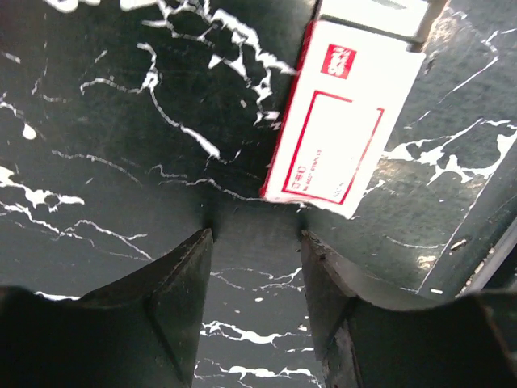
The red-and-white box measures 4 cm across.
The actual length of the red-and-white box is close to 7 cm.
